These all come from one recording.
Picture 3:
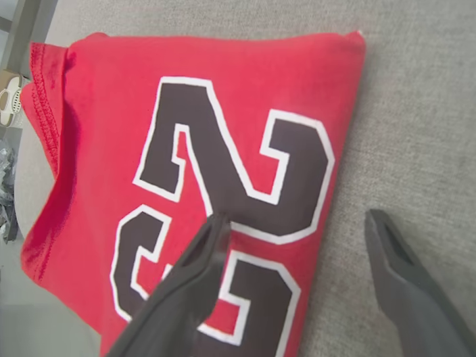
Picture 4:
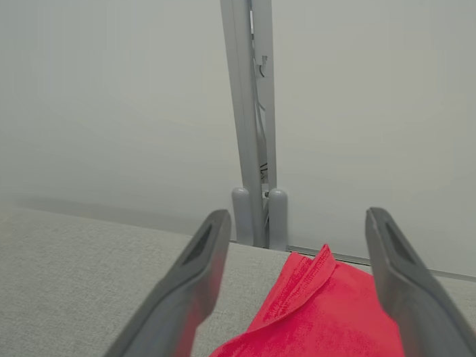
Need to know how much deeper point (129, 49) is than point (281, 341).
0.381 meters
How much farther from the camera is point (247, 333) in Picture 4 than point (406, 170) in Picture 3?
0.137 meters
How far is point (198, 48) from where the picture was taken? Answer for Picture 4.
0.561 meters
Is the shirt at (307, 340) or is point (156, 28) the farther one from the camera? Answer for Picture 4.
point (156, 28)
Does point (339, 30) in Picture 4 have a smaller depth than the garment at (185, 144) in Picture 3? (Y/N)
N
